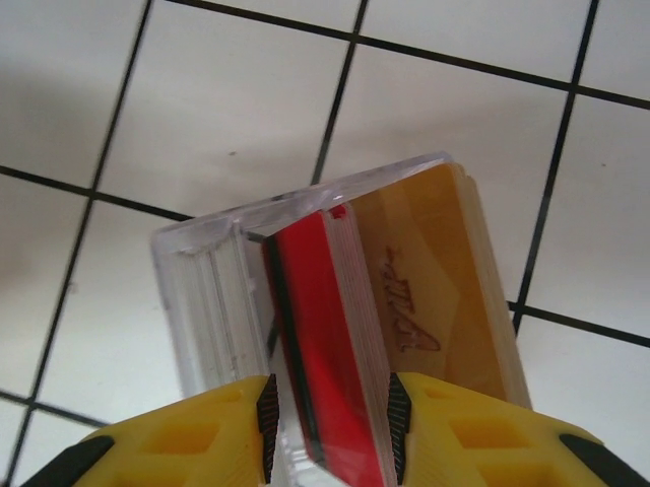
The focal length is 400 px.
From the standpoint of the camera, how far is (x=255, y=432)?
0.249 feet

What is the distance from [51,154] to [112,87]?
43 millimetres

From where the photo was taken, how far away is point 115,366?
181mm

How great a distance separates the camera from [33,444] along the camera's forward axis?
7.13 inches

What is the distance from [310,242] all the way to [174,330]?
0.313ft

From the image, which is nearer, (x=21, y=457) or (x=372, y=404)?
(x=372, y=404)

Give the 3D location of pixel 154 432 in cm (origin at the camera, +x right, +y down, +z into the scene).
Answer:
(-2.9, 3.1, 6.7)

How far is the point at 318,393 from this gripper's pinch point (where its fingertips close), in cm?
3.6

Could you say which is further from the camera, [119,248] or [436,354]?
[119,248]

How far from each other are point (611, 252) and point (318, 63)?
154 mm

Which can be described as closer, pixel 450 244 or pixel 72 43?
pixel 450 244

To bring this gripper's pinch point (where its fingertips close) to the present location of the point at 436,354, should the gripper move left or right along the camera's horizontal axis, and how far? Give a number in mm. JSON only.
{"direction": "right", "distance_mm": 30}

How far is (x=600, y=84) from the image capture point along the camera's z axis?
0.175 m

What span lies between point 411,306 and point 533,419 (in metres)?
0.052

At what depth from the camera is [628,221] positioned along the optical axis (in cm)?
17.1

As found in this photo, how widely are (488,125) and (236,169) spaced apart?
0.114m

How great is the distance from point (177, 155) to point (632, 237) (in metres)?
0.204

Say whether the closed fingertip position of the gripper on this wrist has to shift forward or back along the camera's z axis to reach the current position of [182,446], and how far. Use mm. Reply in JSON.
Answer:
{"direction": "back", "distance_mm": 21}

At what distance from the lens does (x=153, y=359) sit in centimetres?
18.0

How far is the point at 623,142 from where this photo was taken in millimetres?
173

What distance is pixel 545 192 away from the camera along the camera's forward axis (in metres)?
0.174

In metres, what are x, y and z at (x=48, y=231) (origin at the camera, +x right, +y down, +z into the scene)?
(-0.130, -0.008, 0.186)

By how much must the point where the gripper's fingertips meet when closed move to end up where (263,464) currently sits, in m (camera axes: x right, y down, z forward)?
(-0.015, 0.011, -0.009)

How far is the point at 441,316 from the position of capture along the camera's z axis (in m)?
0.112

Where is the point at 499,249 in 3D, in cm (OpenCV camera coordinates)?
(7.6, 0.1, 17.4)
